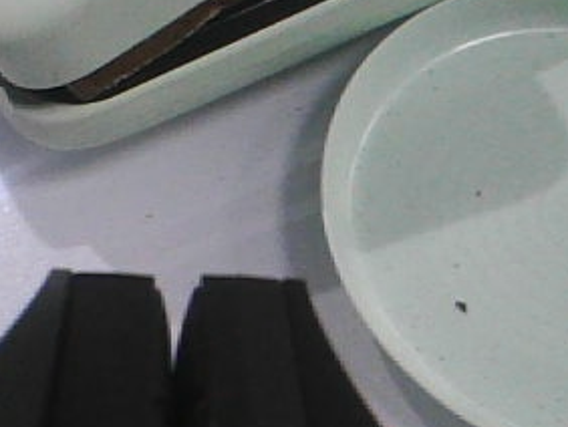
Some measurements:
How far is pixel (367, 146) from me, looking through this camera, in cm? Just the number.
37.2
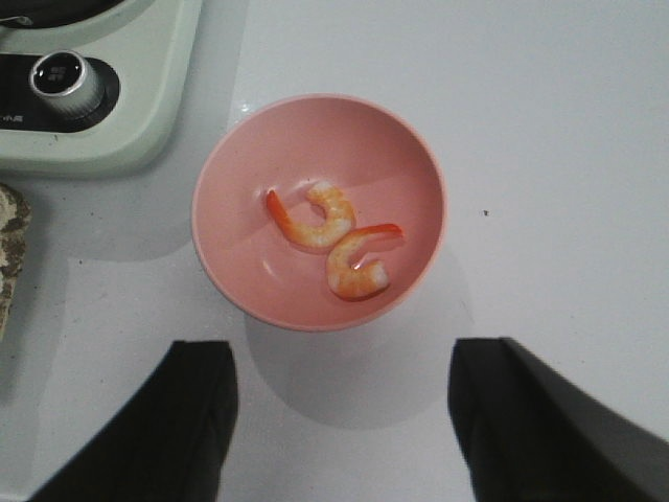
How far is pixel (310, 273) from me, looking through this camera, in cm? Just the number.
30.9
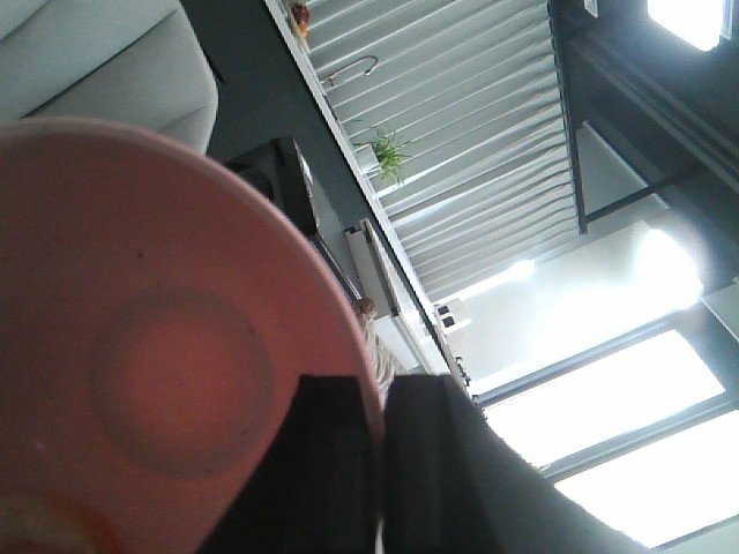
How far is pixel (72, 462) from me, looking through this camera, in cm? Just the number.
17.0
